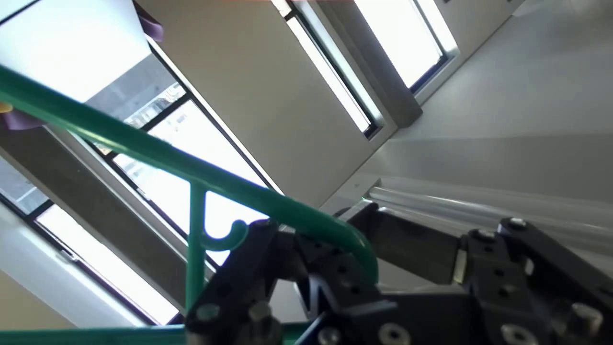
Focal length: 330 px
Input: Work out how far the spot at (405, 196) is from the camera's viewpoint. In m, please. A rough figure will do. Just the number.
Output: 1.9
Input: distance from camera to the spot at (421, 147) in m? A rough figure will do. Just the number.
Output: 2.2
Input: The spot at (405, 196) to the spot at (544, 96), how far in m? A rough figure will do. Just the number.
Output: 1.7
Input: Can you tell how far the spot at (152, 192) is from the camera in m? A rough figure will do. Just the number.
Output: 3.2
